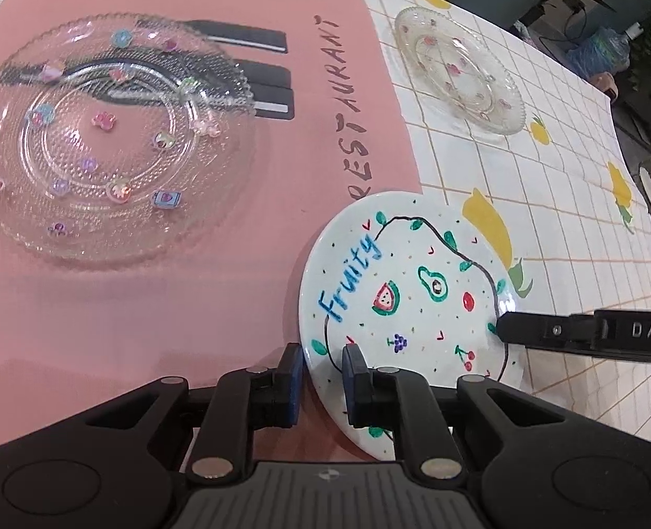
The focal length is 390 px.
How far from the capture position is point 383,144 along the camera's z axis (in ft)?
0.776

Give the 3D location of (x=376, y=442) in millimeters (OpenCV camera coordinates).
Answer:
(23, 81, 164)

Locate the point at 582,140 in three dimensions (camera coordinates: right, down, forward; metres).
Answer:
(0.336, -0.161, 0.412)

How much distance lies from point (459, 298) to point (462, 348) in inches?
1.13

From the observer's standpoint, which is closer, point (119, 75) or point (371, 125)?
point (119, 75)

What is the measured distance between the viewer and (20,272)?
12.8 cm

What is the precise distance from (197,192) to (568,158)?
0.392m

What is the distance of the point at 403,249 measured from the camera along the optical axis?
208 millimetres

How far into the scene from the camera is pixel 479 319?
216 millimetres

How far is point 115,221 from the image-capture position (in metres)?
0.152

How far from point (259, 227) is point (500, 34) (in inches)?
17.11

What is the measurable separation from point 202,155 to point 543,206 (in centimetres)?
28.0

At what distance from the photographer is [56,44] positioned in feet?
0.508

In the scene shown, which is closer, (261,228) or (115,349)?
(115,349)

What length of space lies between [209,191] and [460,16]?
0.382 metres

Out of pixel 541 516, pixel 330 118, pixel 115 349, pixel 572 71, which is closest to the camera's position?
pixel 541 516

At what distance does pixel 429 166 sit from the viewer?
0.821 feet

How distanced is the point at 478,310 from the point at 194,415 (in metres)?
0.177

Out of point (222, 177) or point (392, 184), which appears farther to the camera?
point (392, 184)

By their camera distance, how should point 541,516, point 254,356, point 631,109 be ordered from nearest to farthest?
point 541,516 → point 254,356 → point 631,109

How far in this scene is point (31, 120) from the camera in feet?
0.468

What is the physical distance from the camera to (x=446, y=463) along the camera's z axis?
61 mm

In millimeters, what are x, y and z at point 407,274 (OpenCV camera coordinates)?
(44, 5, 204)
